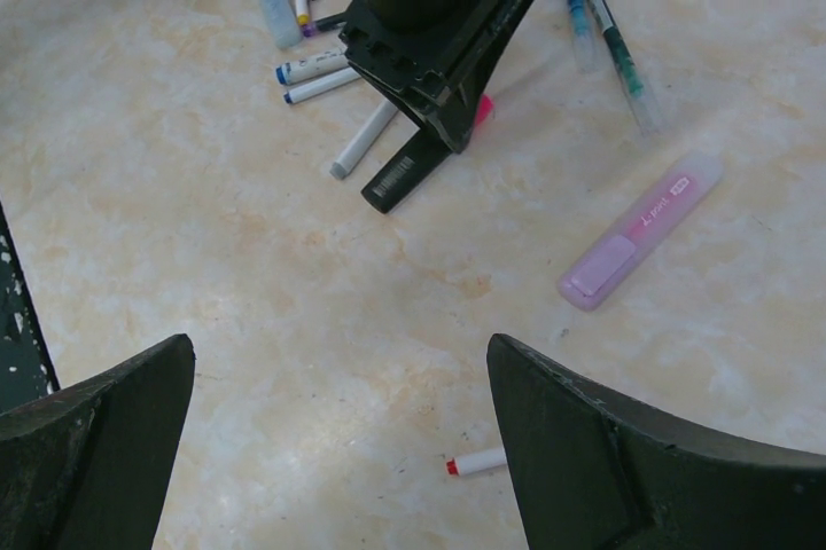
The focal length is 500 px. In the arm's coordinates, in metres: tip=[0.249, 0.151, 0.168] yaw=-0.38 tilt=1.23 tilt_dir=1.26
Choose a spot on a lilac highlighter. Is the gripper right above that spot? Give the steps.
Lilac highlighter: pixel (669, 201)
Where the gripper would land: (397, 405)
Error right in the picture ~ 0.163 m
Error up in the picture ~ 0.109 m
Picture right, in the arm's axes = (cos(yaw), sin(yaw)) = (cos(-0.38), sin(-0.38)) = (0.929, -0.371)
Picture up, in the arm's axes = (-sin(yaw), cos(yaw)) = (0.371, 0.929)
Move = error right * picture right + error up * picture up = 0.163 * (0.929, -0.371) + 0.109 * (0.371, 0.929) = (0.192, 0.041) m
New position = tip + move = (0.249, 0.151) + (0.192, 0.041) = (0.441, 0.192) m
Length of the move = sqrt(0.192**2 + 0.041**2) = 0.196 m
Lined up (within 0.02 m)? 0.196 >= 0.02, so no
